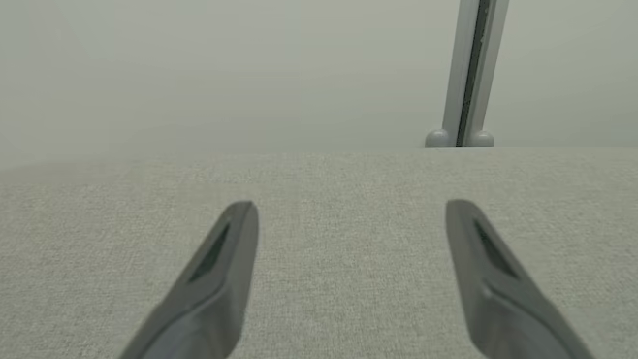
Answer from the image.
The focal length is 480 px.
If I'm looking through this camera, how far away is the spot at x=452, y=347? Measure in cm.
23.7 cm
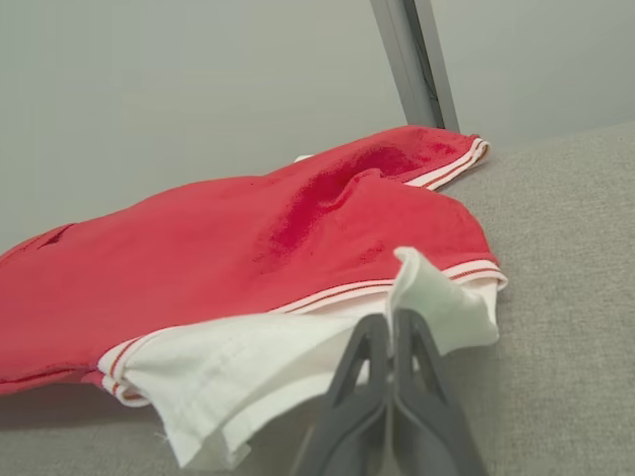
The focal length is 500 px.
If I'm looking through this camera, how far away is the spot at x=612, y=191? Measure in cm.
24.2 cm
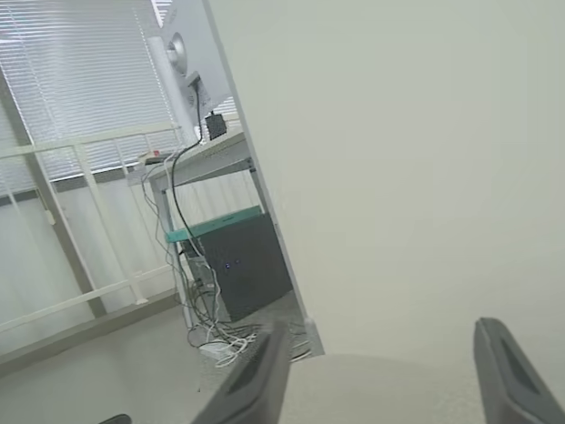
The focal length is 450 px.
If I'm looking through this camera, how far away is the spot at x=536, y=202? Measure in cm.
63.0 cm
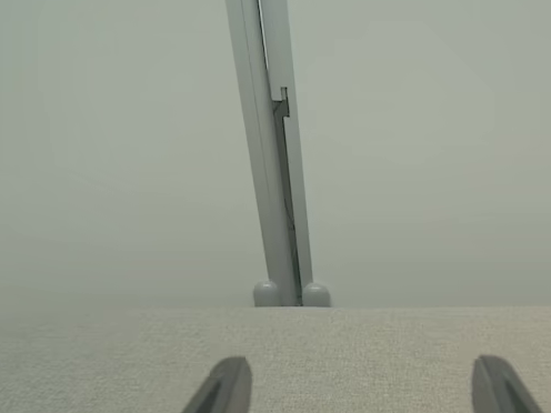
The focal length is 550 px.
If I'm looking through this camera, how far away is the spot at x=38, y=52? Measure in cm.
77.5 cm
